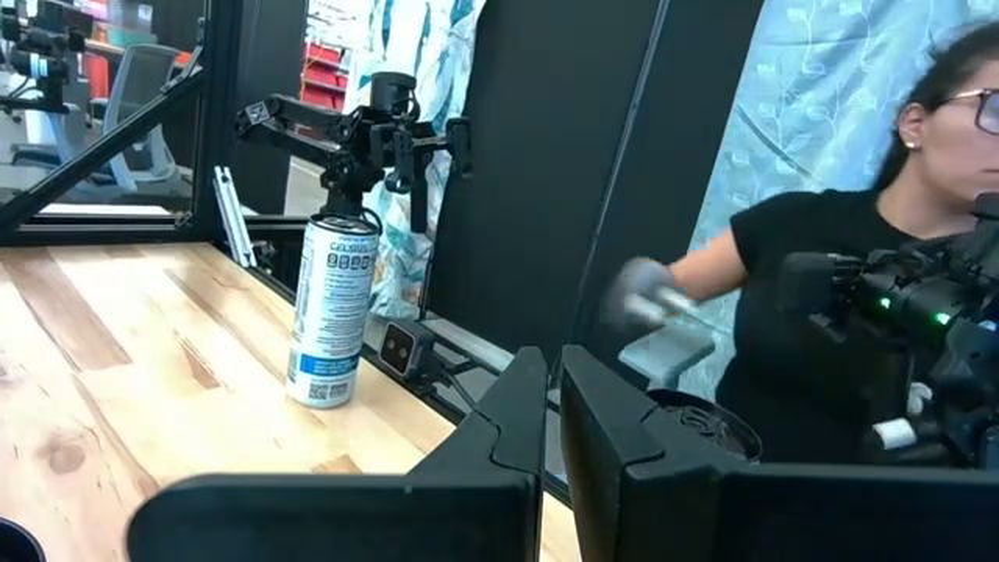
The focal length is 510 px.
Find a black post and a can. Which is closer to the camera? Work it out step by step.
Black post: at (220, 106), depth ≈ 65.6 cm
Can: at (341, 236), depth ≈ 39.1 cm
Depths: 39.1 < 65.6
Answer: can
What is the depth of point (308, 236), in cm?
39.5
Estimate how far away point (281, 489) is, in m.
0.035
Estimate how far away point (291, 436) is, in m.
0.390
